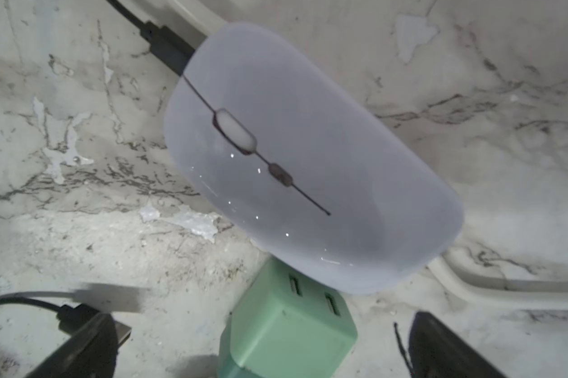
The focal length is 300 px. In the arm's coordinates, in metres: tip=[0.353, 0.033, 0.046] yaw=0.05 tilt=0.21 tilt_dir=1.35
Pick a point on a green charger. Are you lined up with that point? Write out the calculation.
Green charger: pixel (285, 355)
Where the gripper would land: (254, 299)
Gap right in the image ~ 0.011 m
Gap up in the image ~ -0.020 m
Image right, in the arm's axes = (cos(yaw), sin(yaw)) = (cos(0.05), sin(0.05)) = (0.999, 0.050)
Image up, in the arm's axes = (-sin(yaw), cos(yaw)) = (-0.050, 0.999)
Move = gap right * image right + gap up * image up = 0.011 * (0.999, 0.050) + (-0.020) * (-0.050, 0.999) = (0.012, -0.019) m
New position = tip + move = (0.353, 0.033) + (0.012, -0.019) = (0.365, 0.014) m
Length of the move = sqrt(0.012**2 + (-0.019)**2) = 0.022 m
Lined up (within 0.02 m)? 0.022 >= 0.02, so no
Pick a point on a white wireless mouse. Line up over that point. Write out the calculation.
White wireless mouse: pixel (307, 158)
Where the gripper would land: (254, 299)
Gap right in the image ~ 0.016 m
Gap up in the image ~ 0.051 m
Image right, in the arm's axes = (cos(yaw), sin(yaw)) = (cos(0.05), sin(0.05)) = (0.999, 0.050)
Image up, in the arm's axes = (-sin(yaw), cos(yaw)) = (-0.050, 0.999)
Move = gap right * image right + gap up * image up = 0.016 * (0.999, 0.050) + 0.051 * (-0.050, 0.999) = (0.013, 0.052) m
New position = tip + move = (0.353, 0.033) + (0.013, 0.052) = (0.366, 0.085) m
Length of the move = sqrt(0.013**2 + 0.052**2) = 0.054 m
Lined up before the move (within 0.02 m)? 0.054 >= 0.02, so no
